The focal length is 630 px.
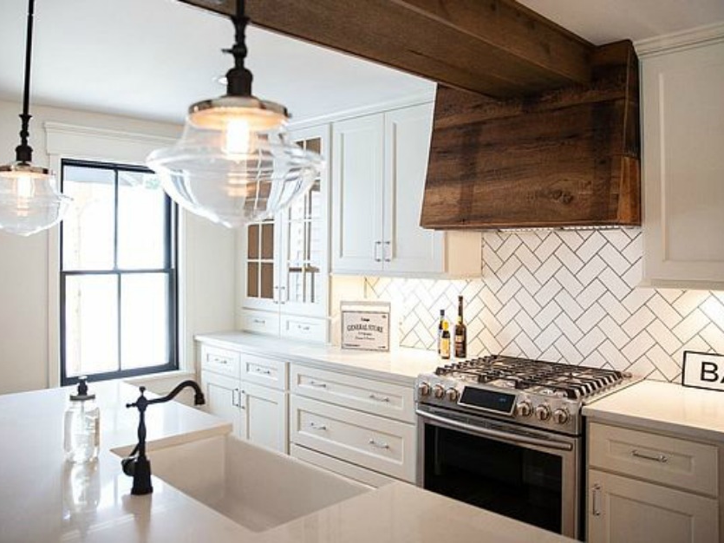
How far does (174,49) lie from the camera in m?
2.82

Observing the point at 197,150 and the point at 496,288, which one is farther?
the point at 496,288

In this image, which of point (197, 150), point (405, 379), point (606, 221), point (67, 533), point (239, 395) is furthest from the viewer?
point (239, 395)

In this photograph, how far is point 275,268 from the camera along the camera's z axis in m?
4.48

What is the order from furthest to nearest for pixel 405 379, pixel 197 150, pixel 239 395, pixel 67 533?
pixel 239 395, pixel 405 379, pixel 67 533, pixel 197 150

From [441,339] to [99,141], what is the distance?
8.42 feet

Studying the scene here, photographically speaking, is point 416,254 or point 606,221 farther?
point 416,254

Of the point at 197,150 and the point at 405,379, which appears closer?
the point at 197,150

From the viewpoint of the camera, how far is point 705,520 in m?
2.23

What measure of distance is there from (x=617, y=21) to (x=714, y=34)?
0.42m

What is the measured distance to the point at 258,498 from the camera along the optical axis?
6.60 feet

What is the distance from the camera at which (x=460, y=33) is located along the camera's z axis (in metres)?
2.08

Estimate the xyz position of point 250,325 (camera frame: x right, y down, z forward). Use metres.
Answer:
(-0.85, 0.41, 4.73)

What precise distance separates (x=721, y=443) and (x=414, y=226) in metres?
1.85

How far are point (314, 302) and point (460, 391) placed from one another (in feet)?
5.24

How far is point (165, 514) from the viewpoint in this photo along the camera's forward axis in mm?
1521

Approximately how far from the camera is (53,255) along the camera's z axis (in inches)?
155

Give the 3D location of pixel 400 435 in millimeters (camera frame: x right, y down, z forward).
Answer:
(194, 832, 3203)

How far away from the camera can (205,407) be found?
15.0 ft

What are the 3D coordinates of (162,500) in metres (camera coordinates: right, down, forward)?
(-0.51, 0.59, 1.61)

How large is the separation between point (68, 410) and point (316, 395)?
1899 mm

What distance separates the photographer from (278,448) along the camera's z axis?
153 inches

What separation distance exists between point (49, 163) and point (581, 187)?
10.3 feet
